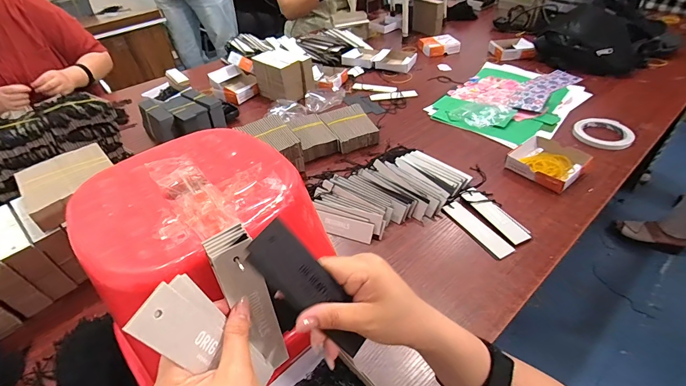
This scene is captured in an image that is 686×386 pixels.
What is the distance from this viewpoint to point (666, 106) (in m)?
0.901

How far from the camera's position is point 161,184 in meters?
0.330

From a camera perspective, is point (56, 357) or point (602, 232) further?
point (602, 232)

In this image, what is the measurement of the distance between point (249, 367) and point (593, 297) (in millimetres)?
1410

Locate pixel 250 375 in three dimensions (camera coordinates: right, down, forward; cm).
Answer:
(-6.1, 12.0, 22.4)

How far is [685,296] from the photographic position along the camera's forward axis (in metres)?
1.241

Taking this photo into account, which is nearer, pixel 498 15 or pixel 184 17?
pixel 498 15

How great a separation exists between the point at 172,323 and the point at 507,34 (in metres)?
1.448

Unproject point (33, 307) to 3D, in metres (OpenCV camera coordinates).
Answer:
(-0.434, 0.161, 0.475)

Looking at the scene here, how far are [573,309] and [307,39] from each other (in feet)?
4.244

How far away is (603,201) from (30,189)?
0.876 metres

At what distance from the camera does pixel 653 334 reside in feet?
3.740

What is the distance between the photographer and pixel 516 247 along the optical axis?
1.679 feet

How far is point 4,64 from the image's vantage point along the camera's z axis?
41.19 inches

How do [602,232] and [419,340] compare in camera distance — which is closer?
[419,340]

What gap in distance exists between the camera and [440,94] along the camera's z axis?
92.5 centimetres

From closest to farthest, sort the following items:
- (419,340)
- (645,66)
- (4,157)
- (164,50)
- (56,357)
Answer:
(419,340) → (56,357) → (4,157) → (645,66) → (164,50)

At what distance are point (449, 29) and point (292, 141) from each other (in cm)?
102.7

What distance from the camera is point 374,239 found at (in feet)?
1.780

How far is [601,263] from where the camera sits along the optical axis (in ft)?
4.379

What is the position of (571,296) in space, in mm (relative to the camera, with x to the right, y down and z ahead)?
(814, 368, 1206)

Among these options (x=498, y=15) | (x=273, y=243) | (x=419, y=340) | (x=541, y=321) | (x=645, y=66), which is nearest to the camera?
(x=273, y=243)

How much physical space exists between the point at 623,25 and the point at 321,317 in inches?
48.85
